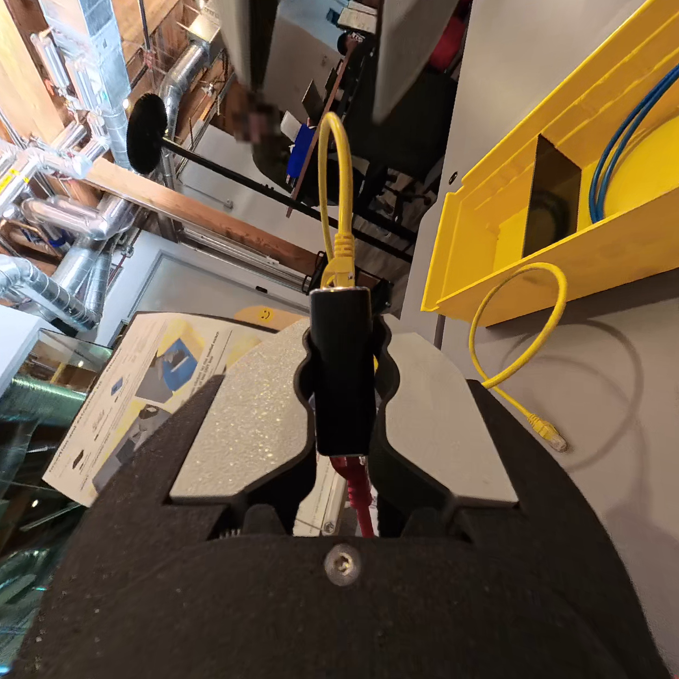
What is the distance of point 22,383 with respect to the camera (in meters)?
3.099

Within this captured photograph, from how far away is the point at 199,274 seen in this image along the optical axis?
13.739ft

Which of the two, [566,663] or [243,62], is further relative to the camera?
[243,62]

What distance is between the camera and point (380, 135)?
4.330ft

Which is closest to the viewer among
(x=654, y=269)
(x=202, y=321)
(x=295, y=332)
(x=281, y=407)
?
(x=281, y=407)

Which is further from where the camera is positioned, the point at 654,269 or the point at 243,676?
the point at 654,269

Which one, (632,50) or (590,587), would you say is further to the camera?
(632,50)

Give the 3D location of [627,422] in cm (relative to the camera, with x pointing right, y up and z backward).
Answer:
(23.9, -6.9, -25.6)

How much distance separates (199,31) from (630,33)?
17.364ft

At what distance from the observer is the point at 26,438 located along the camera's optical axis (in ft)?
11.205

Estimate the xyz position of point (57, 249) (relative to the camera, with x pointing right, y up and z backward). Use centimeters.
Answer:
(-270.6, 86.1, -313.4)

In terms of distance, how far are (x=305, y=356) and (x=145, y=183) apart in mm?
3480

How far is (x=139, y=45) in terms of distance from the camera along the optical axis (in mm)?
3346

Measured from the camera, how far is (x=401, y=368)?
9.6cm

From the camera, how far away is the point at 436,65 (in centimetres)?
375.7

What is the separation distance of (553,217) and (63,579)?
0.452m

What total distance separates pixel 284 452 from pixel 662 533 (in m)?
0.297

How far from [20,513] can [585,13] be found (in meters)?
6.400

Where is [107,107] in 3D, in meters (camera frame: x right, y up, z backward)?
(-1.818, 1.823, -2.563)

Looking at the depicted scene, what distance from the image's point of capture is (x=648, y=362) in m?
0.257

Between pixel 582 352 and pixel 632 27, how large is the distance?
292 millimetres

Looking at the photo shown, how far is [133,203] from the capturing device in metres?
3.101

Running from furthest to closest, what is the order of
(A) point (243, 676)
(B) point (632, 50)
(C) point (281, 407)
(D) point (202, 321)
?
(D) point (202, 321) → (B) point (632, 50) → (C) point (281, 407) → (A) point (243, 676)
